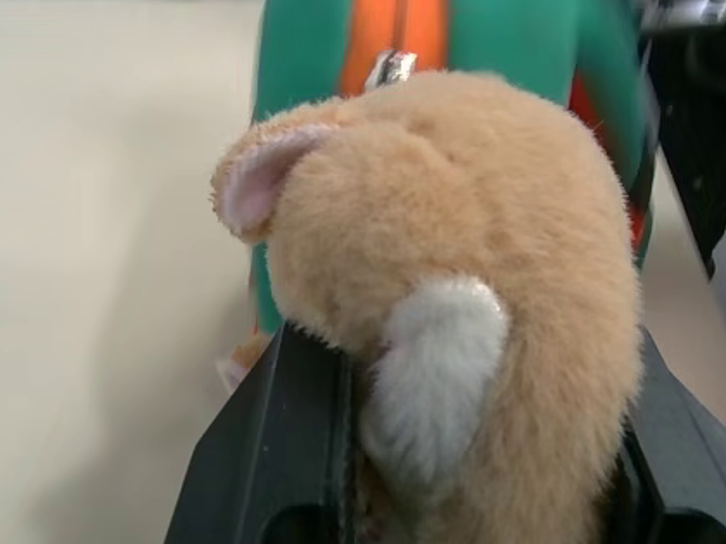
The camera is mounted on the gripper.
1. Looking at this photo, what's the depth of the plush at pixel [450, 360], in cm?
The camera is 6 centimeters from the plush at pixel [450, 360].
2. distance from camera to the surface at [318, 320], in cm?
7 centimeters, roughly.
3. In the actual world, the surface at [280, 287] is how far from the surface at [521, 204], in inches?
Around 1 inch.
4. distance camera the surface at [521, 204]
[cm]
I'd say 6 centimeters.
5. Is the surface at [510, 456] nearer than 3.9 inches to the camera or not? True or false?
True
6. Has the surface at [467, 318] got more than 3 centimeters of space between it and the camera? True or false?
True
